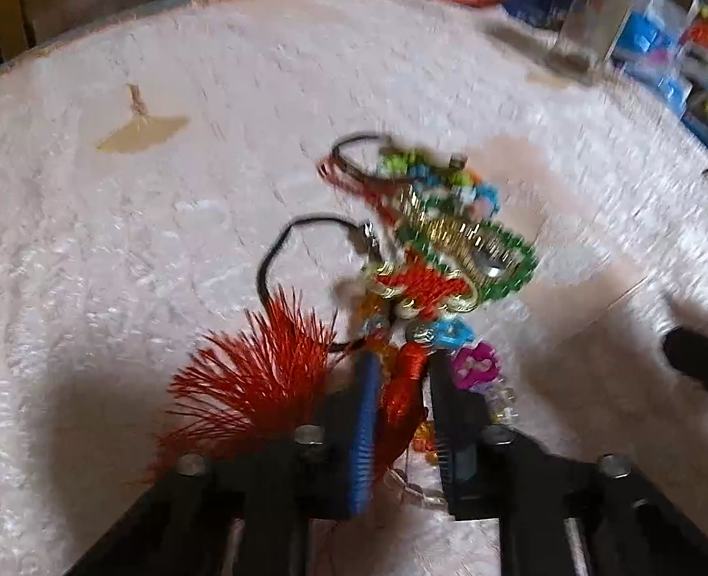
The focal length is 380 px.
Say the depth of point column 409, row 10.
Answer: 396 millimetres.
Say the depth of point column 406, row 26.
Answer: 359 millimetres.
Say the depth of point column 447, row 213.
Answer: 184 millimetres.
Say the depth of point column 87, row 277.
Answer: 157 millimetres.
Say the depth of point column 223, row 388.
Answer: 138 millimetres.
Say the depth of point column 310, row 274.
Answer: 170 millimetres.
